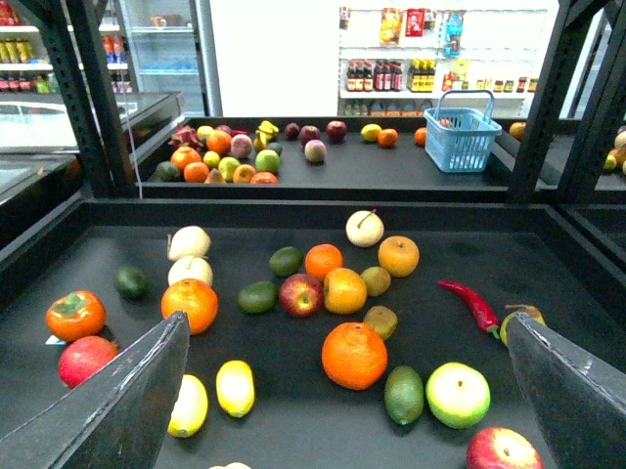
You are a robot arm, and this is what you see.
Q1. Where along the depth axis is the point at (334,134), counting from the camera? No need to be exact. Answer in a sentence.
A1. The point at (334,134) is at a depth of 164 centimeters.

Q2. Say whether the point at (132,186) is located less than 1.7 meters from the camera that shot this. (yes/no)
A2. Yes.

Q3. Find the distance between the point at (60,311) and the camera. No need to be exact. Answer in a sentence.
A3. From where the picture was taken, the point at (60,311) is about 64 centimeters away.

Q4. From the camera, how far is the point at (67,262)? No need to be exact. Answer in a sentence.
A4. From where the picture was taken, the point at (67,262) is about 88 centimeters away.

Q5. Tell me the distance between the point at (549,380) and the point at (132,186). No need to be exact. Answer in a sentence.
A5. The Euclidean distance from the point at (549,380) to the point at (132,186) measures 109 centimeters.

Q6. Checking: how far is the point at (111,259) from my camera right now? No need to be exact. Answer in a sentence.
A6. The estimated depth of the point at (111,259) from the camera is 89 centimeters.

